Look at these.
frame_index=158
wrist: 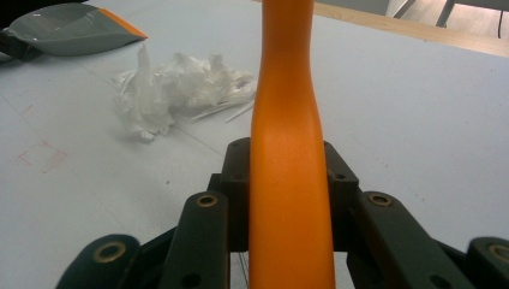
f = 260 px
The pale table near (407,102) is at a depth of 26.5 cm.
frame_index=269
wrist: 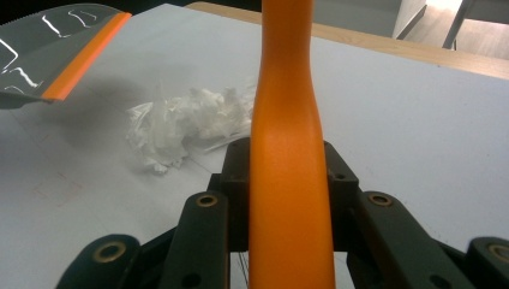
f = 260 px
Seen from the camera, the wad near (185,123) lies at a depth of 22.5 cm.
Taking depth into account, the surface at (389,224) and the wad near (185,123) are 19.1 cm apart.
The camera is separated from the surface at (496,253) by 5.6 cm.
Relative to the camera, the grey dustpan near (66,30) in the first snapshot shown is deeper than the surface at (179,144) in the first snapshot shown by 17.5 cm.
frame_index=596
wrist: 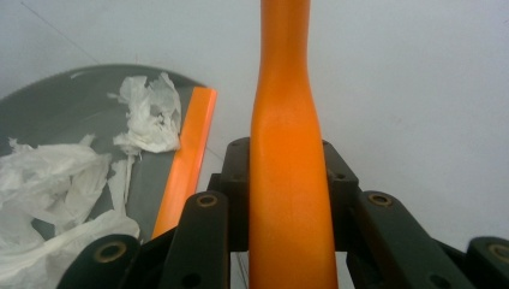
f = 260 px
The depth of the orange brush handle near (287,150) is 8.0 cm.
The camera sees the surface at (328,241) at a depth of 6.8 cm.
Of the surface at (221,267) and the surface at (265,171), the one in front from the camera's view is the surface at (221,267).
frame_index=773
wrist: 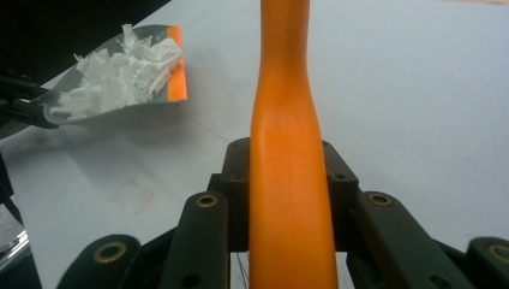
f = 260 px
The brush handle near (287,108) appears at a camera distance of 8.8 cm.
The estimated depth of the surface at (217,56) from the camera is 37.4 cm.
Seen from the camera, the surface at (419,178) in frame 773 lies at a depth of 19.3 cm.
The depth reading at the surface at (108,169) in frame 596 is 17.1 cm.
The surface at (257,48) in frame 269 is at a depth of 42.1 cm.
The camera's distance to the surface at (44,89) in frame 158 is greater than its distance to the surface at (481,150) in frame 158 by 9.9 cm.
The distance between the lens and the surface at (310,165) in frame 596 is 7.8 cm.
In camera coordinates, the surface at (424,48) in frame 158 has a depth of 33.0 cm.
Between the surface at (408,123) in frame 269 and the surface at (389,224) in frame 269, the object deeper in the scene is the surface at (408,123) in frame 269.
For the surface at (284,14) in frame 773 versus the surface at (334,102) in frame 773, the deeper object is the surface at (334,102) in frame 773.
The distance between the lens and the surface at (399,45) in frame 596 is 18.8 cm.
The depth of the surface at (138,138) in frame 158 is 25.0 cm.
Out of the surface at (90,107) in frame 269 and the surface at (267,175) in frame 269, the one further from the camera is the surface at (90,107) in frame 269.
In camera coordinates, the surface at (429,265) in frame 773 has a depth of 4.9 cm.
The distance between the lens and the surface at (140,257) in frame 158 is 6.0 cm.
